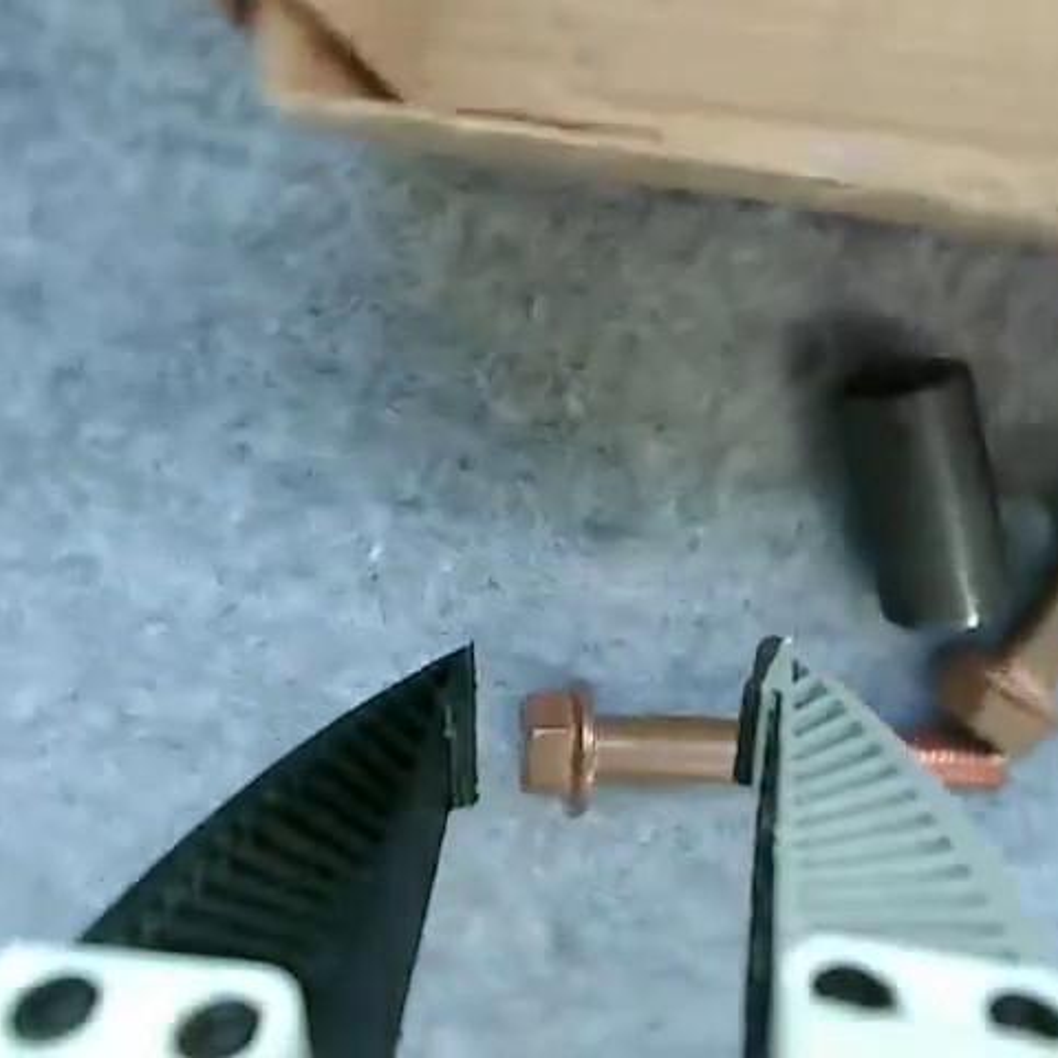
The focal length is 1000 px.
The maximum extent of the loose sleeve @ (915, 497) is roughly 3.8 centimetres.
